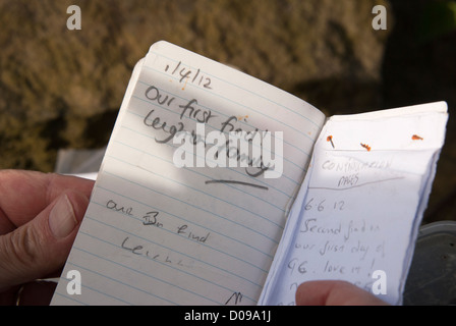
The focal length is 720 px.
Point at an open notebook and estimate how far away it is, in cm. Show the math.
Pixel: (250, 203)
Edges: (89, 209), (434, 172)
Apparent span = √((434 − 89)² + (209 − 172)²) = 347 px
Real span ≈ 13.3 cm
Distance = focal length × real span ÷ apparent span = 720 × 13.3 ÷ 347 = 27.6 cm
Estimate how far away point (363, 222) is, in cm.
26.1
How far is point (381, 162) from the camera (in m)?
0.267
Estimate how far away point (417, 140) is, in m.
0.261
